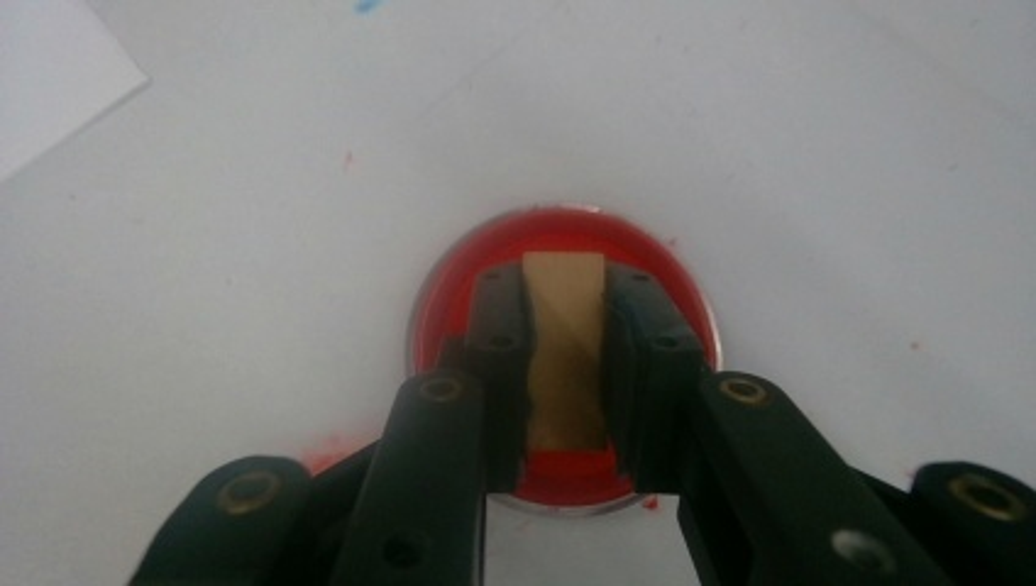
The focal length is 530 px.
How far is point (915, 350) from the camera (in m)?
0.150
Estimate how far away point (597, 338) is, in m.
0.097
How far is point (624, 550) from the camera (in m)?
0.135
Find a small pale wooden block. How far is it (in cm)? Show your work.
Location: (563, 274)
Endpoints: (564, 252), (564, 448)
Size in the image = 448 − 252 = 196 px
Real size ≈ 3.6 cm
Distance = focal length × real size / size in the image = 530 × 3.6 / 196 = 9.7 cm
